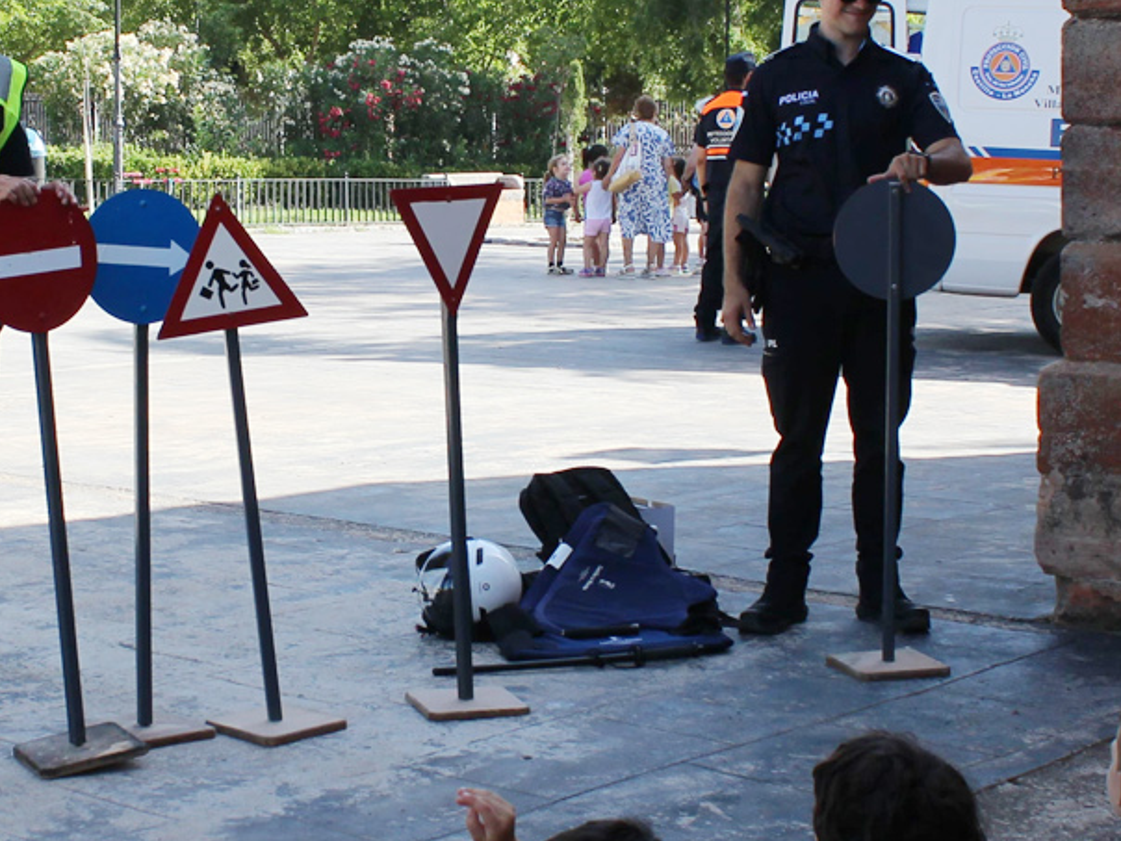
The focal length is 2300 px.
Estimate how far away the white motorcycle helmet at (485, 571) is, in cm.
684.4
